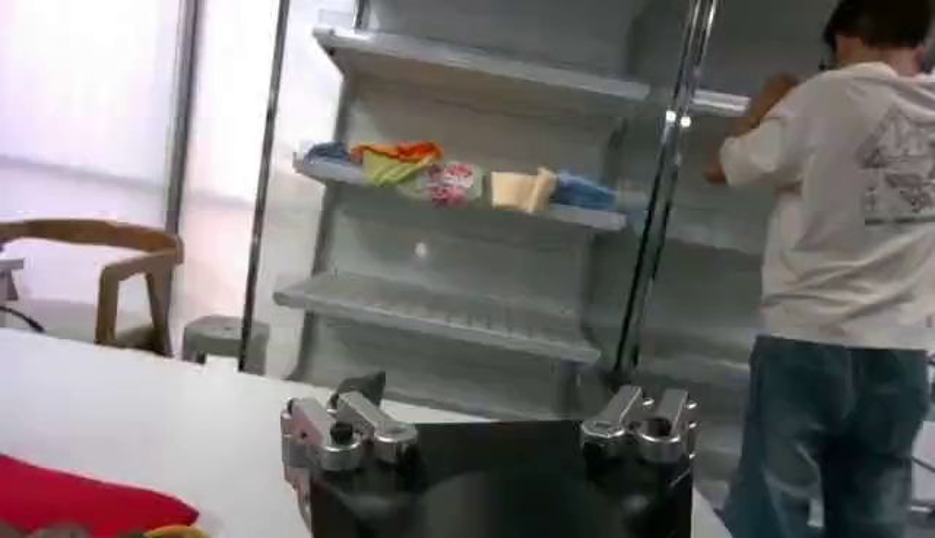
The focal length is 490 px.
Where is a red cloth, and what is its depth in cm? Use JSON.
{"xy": [47, 497], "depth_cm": 32.5}
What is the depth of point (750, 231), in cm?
122.2
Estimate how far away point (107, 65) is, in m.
1.88
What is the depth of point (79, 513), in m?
0.32
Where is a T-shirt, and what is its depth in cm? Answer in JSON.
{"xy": [839, 148], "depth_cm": 99.5}
